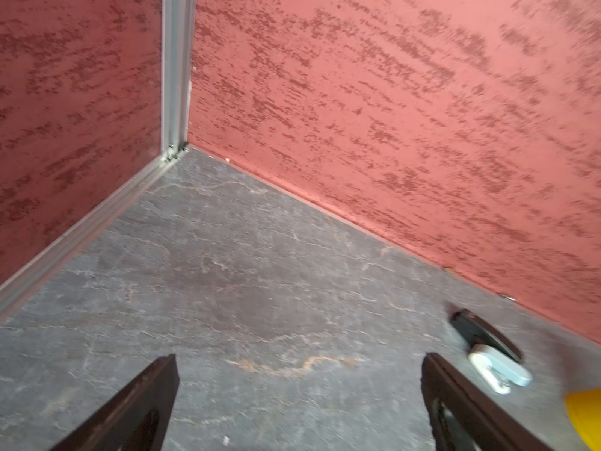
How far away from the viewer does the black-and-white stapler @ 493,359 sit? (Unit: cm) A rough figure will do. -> 39
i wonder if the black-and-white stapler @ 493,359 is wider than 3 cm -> Yep
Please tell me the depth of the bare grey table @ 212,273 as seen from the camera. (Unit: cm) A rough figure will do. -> 35
